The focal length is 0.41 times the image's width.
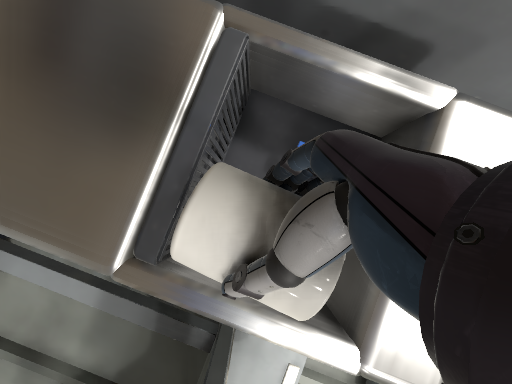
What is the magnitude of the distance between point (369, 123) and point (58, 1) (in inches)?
14.79

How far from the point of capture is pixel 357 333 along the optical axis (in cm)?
22.1

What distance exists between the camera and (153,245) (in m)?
0.201

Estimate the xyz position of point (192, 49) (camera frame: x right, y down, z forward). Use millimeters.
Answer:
(-63, -142, 223)

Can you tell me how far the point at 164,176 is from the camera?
0.205 metres

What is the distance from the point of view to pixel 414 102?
9.16 inches

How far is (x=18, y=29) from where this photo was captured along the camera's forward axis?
22.3 centimetres

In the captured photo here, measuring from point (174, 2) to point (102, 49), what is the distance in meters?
0.086

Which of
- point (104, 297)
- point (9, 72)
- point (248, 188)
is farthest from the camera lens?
point (104, 297)

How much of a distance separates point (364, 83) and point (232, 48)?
0.458 feet

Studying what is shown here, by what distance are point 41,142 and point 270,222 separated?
0.802 feet

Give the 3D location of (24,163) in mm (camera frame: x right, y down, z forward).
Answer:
(-225, -28, 216)

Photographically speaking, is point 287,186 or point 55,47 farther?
point 55,47

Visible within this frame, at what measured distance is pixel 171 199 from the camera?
20.3cm

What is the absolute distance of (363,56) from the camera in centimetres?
22.8

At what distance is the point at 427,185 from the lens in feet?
0.173

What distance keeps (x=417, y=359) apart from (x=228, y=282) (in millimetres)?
215

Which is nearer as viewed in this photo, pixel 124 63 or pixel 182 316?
pixel 124 63

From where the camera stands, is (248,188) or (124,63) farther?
(124,63)

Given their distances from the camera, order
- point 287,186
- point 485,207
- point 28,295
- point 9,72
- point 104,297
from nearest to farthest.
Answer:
1. point 485,207
2. point 287,186
3. point 9,72
4. point 104,297
5. point 28,295

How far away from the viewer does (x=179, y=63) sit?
0.728ft

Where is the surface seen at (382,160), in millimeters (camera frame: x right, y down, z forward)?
(38, -9, 67)

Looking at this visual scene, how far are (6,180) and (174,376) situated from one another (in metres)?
0.673
